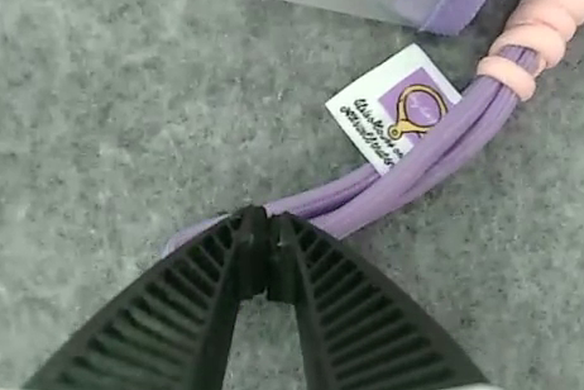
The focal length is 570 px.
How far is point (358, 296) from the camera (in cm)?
10.0
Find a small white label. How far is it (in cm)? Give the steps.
Pixel: (395, 106)
Endpoints: (351, 141), (436, 67)
Apparent span = √((436 − 351)² + (141 − 67)²) = 113 px
True span ≈ 2.9 cm
Depth = focal length × true span ÷ apparent span = 570 × 2.9 ÷ 113 = 14.6 cm
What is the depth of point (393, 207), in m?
0.137
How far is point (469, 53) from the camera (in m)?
0.149
